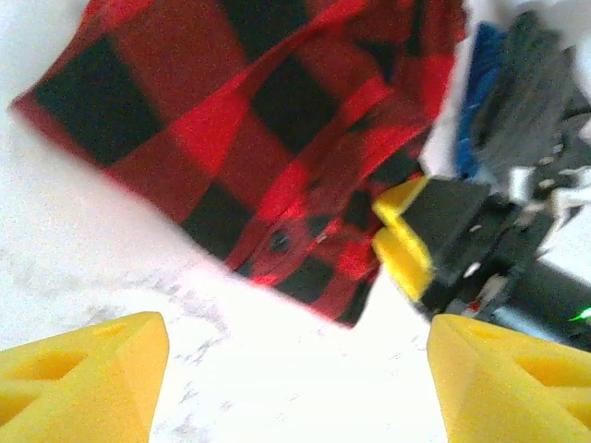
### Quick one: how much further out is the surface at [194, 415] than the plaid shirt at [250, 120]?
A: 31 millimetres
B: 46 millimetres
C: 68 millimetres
B

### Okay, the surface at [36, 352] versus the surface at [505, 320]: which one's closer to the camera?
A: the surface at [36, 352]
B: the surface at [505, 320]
A

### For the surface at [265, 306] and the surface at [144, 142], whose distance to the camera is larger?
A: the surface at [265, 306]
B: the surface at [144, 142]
A

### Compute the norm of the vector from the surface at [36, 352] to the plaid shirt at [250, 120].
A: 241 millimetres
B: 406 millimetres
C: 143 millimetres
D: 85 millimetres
C

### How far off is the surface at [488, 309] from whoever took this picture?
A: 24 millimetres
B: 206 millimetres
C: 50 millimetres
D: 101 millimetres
B

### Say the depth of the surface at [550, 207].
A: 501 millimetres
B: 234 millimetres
B

